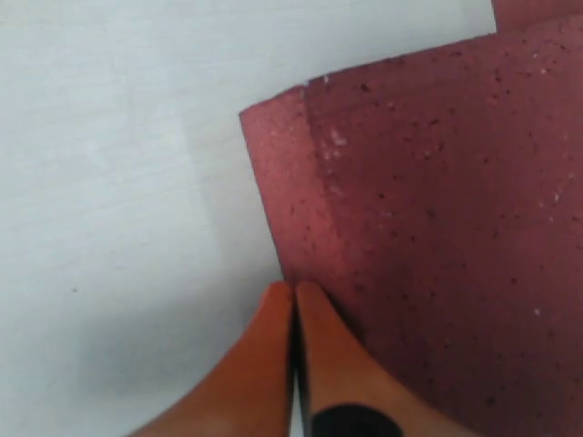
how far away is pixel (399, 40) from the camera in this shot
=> 6.2 in
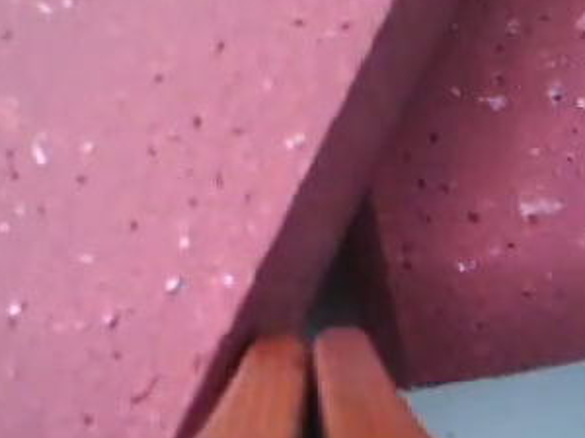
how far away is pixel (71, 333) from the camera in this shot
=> 4.4 in
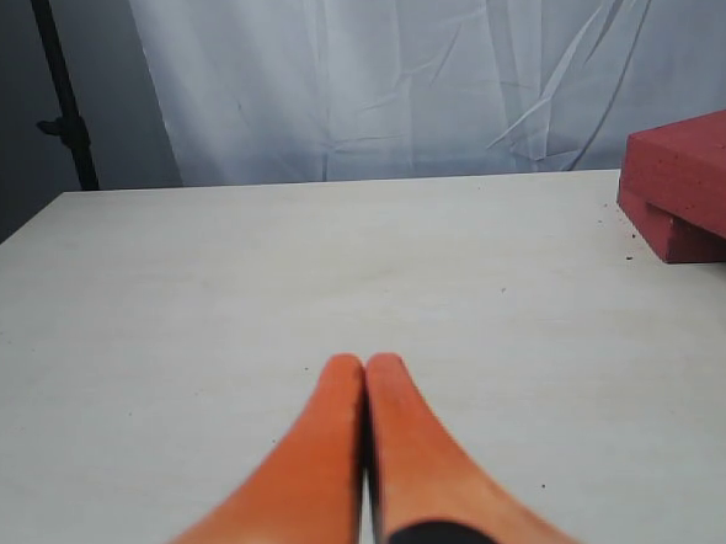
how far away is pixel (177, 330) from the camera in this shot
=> 18.2 in
